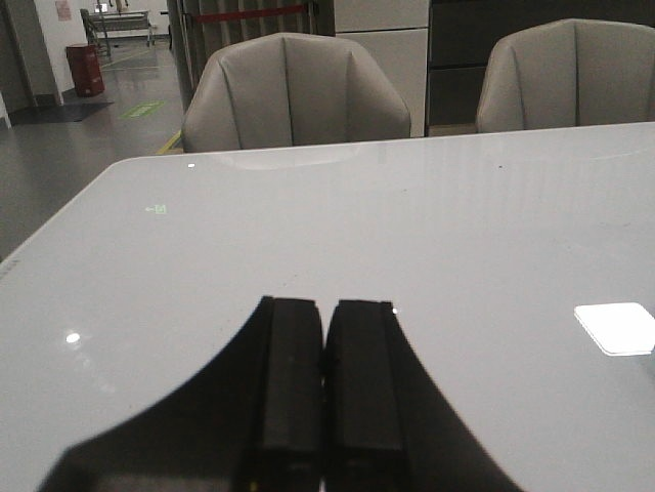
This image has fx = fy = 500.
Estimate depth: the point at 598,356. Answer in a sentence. The picture puts the point at 598,356 at a depth of 0.345 metres.
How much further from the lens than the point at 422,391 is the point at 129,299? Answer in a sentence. Along the optical axis, the point at 129,299 is offset behind the point at 422,391 by 0.365 metres.
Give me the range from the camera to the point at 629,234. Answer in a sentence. The range from the camera to the point at 629,234 is 0.492 metres.
